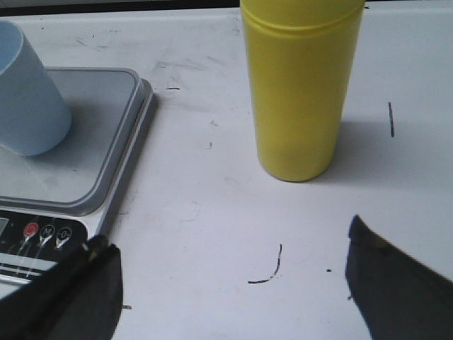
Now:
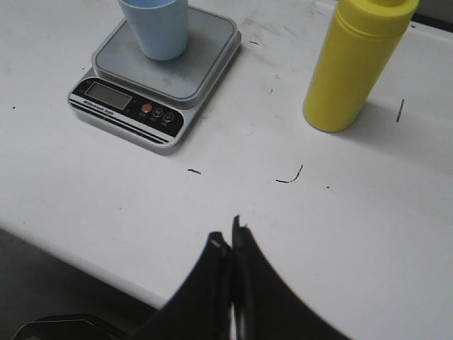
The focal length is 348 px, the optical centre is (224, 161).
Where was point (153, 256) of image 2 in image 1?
out of view
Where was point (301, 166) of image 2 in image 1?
[280, 246]
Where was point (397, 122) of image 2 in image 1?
[392, 136]
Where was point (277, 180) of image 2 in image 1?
[250, 282]
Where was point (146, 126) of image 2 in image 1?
[33, 259]
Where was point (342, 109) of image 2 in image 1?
[309, 149]
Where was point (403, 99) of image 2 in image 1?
[389, 103]
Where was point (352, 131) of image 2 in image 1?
[337, 169]
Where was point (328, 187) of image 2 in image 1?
[328, 270]
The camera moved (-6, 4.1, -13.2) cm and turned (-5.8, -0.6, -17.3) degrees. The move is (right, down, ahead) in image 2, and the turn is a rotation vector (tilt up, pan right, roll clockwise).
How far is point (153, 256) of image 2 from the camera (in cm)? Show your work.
In image 1: out of view, so can't triangulate
Depth by eye ≈ 34.5 cm
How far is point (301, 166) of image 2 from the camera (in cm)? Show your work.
In image 1: (280, 246)
Lens distortion: small
Corrected for the turn = (280, 246) rotated by (5.8, 0.6, 17.3) degrees = (260, 223)
Parallax in y = 223 − 166 = 57 px
Pixels from centre = 223 − 161 = 62 px
Depth = (focal length × move down − pixels from centre × move ahead) / parallax = (348 × 4.1 − 62 × (-13.2)) / 57 = (1426.8 − (-818.4)) / 57 = 2245.2 / 57 = 39.4 cm
